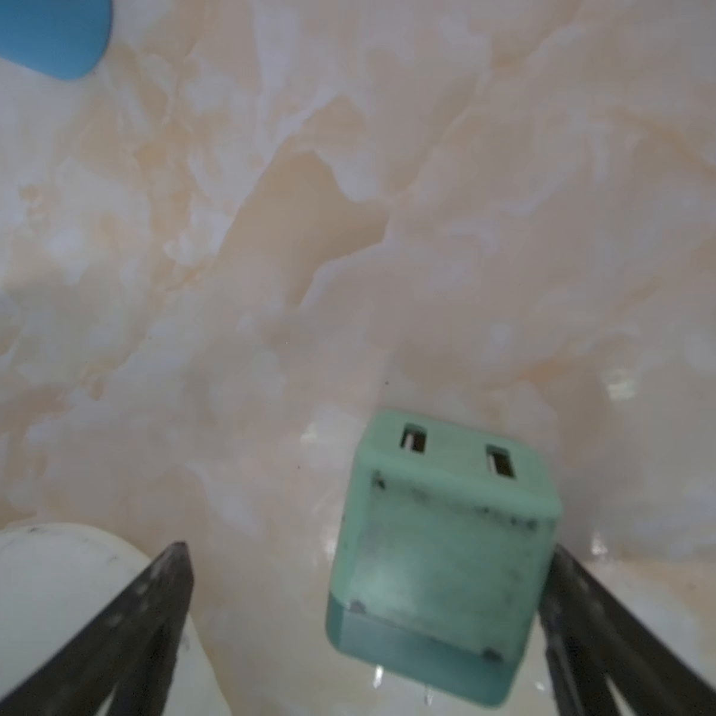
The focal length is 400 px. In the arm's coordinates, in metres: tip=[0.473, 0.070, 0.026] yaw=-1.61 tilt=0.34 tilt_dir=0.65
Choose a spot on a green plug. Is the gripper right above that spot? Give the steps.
Green plug: at (442, 551)
Spot straight below the gripper: (369, 580)
Error right in the image ≈ 0.016 m
Error up in the image ≈ 0.020 m
Image right, in the arm's axes = (cos(yaw), sin(yaw)) = (cos(-1.61), sin(-1.61)) = (-0.039, -0.999)
Image up, in the arm's axes = (-sin(yaw), cos(yaw)) = (0.999, -0.039)
Move = error right × image right + error up × image up = 0.016 × (-0.039, -0.999) + 0.020 × (0.999, -0.039) = (0.019, -0.017) m
Target = tip + move = (0.473, 0.070) + (0.019, -0.017) = (0.492, 0.053) m
Distance to move = √(0.019² + (-0.017)²) = 0.025 m
Lined up (within 0.02 m)? 0.025 ≥ 0.02, so no
